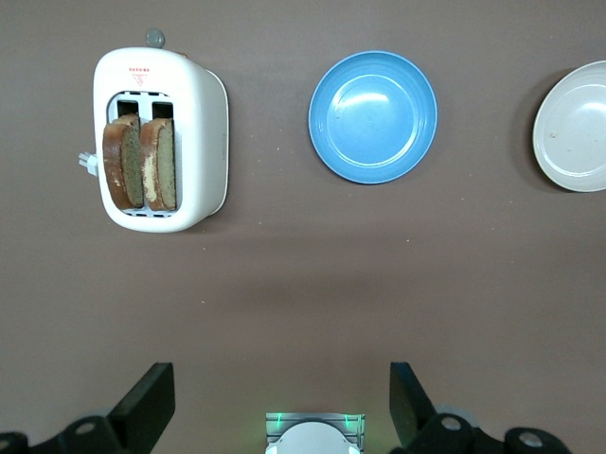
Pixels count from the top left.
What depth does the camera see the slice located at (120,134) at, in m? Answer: Approx. 0.393m
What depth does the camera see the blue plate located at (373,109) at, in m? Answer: Approx. 0.579m
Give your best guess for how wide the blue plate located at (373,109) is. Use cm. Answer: Approx. 19.9cm
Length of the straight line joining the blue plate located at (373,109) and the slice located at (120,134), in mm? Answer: Approx. 369mm
